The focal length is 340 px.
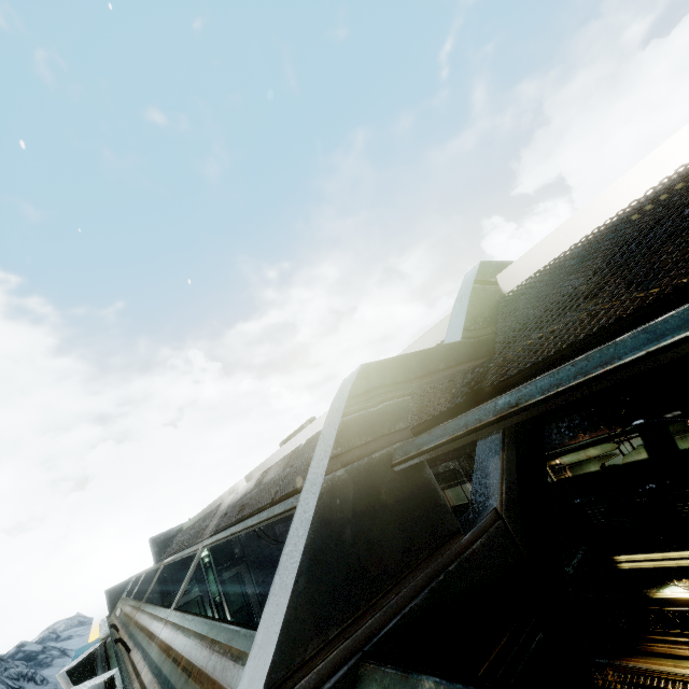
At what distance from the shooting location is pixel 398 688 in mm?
849

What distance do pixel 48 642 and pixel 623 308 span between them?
8248 centimetres

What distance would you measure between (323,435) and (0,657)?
78.0 ft

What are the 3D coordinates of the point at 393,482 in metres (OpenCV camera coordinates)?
(0.20, 0.55, 1.38)

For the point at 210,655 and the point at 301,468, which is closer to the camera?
the point at 210,655

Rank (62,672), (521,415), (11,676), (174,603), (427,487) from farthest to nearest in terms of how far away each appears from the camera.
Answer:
(11,676) → (62,672) → (174,603) → (427,487) → (521,415)

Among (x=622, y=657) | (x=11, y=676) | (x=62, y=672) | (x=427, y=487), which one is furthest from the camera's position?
(x=11, y=676)

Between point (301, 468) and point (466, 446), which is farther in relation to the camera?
point (466, 446)

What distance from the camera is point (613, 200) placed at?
91.0 inches

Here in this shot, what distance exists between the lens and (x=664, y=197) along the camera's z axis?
6.34ft

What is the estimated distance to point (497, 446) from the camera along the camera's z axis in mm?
1856

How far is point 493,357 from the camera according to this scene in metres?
2.27

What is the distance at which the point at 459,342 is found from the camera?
214 cm

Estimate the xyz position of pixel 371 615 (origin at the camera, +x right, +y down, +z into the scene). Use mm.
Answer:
(86, 851, 1083)

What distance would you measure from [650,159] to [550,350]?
4.75 feet

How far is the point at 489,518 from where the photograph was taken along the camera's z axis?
1534 millimetres

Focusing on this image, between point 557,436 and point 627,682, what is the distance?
13.3 ft

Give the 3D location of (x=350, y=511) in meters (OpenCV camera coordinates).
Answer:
(0.02, 0.59, 1.22)

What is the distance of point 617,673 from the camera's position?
4.88 metres

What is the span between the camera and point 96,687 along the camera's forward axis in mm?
4191

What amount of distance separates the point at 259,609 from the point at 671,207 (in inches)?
782

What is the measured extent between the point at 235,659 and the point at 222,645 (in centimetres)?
31
